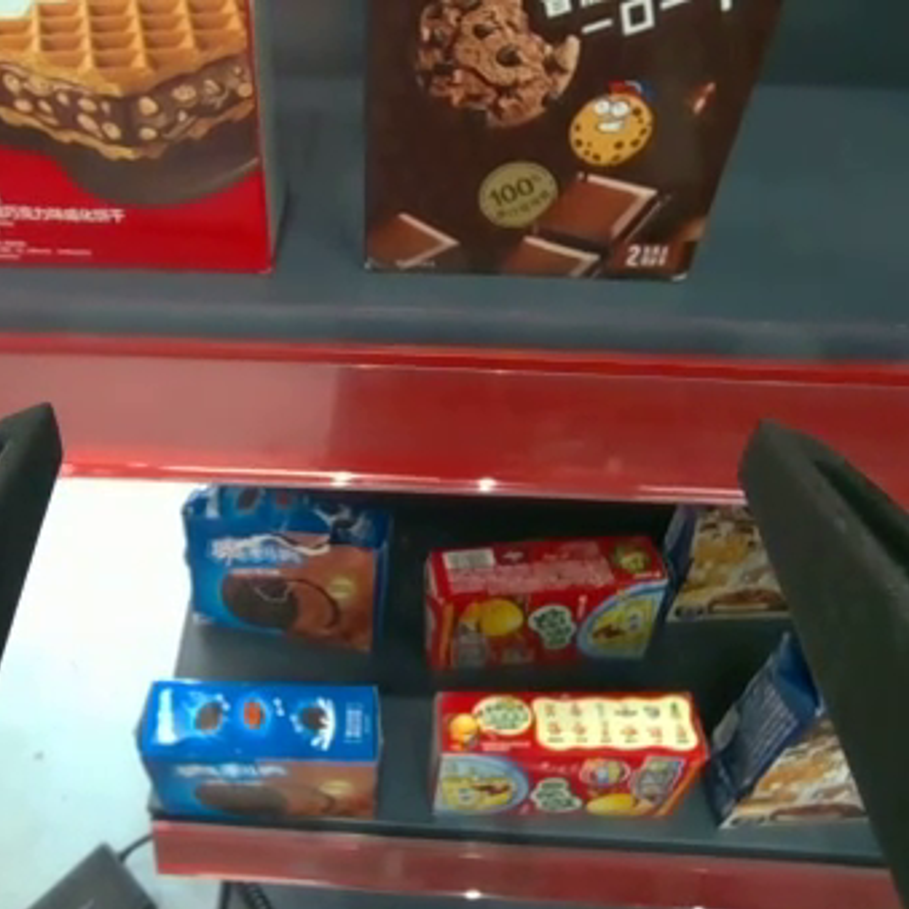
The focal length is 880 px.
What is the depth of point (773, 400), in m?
0.236
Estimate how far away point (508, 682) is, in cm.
61.2
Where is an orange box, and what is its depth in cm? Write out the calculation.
Location: (540, 752)
Edges: (435, 754), (706, 754)
Apparent size = 706 - 435 = 271 px
True size ~ 15.3 cm
Distance from the camera = focal length * true size / apparent size = 880 * 15.3 / 271 = 49.7 cm
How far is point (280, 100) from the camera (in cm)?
31.9
